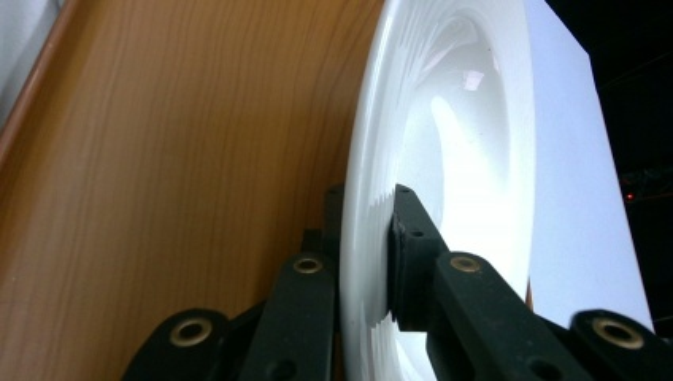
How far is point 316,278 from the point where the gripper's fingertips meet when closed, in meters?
0.047

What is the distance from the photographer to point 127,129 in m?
0.116

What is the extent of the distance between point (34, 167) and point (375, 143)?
0.099 meters

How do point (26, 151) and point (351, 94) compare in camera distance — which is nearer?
point (26, 151)

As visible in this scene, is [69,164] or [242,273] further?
[242,273]

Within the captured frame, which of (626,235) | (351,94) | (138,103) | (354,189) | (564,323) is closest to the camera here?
(354,189)

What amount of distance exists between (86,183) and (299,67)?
103 millimetres

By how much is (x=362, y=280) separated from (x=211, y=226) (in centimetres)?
7.3

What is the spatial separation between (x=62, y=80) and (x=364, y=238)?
0.107 meters

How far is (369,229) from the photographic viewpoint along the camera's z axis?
2.90 inches

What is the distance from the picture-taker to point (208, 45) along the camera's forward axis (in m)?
0.142

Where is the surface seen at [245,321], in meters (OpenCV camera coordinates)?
(-0.017, 0.025, 0.064)

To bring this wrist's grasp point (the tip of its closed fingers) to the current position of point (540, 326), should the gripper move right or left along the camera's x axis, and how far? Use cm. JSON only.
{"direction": "right", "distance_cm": 2.4}

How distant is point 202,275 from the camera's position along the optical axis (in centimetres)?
11.8

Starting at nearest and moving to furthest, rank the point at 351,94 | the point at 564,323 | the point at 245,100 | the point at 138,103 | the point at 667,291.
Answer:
1. the point at 138,103
2. the point at 245,100
3. the point at 351,94
4. the point at 564,323
5. the point at 667,291

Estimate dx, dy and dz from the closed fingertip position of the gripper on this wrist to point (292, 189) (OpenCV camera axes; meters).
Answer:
(-0.027, -0.007, 0.036)

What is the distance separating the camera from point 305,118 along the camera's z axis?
162 millimetres

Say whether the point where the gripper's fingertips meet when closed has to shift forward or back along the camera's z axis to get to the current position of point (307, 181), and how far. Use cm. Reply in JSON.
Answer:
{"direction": "forward", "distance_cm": 4.1}

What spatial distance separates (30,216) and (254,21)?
11.7 cm

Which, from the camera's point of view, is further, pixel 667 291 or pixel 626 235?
pixel 667 291

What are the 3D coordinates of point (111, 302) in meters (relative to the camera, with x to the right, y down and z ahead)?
(-0.066, 0.033, 0.102)

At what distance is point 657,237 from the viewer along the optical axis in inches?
56.68

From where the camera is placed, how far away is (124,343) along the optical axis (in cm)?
10.1

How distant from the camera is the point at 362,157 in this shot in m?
0.069

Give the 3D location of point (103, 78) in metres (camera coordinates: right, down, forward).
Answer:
(-0.078, -0.038, 0.116)

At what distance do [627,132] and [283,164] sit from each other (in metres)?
1.588

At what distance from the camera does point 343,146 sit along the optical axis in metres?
0.172
